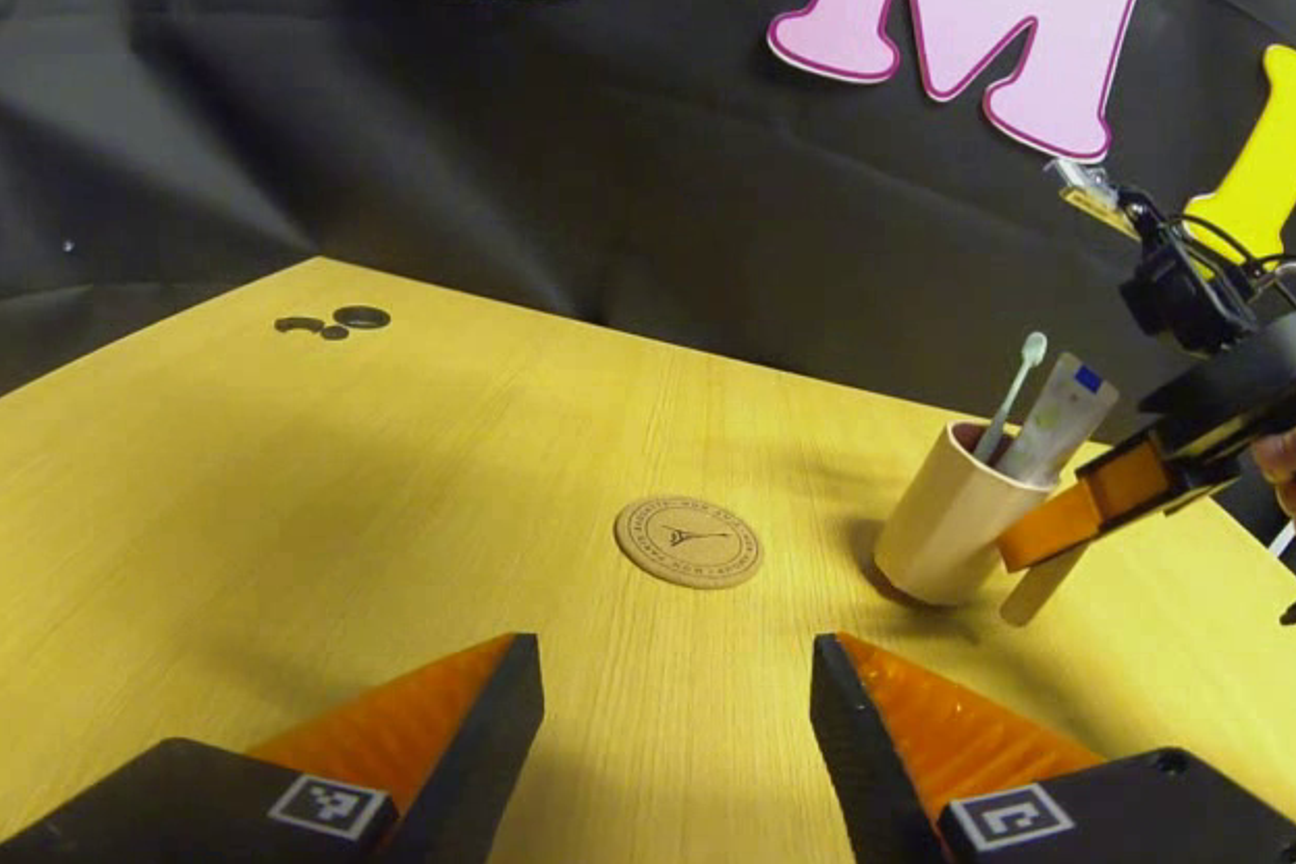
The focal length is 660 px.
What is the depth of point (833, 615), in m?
0.34
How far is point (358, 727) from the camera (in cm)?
9.7
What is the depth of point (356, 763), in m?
0.08
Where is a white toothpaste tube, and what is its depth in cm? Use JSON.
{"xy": [1066, 410], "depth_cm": 31.6}
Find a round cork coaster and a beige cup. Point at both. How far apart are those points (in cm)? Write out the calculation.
Round cork coaster: pixel (688, 543), depth ≈ 37.4 cm
Beige cup: pixel (952, 538), depth ≈ 33.8 cm
Gap in the image plane ≈ 14.8 cm
Depth gap = 37.4 - 33.8 = 3.6 cm
Total distance = sqrt(gap in the image plane^2 + depth gap^2) = sqrt(14.8^2 + 3.6^2) = 15.2 cm
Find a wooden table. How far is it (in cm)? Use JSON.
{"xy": [194, 524], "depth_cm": 25.8}
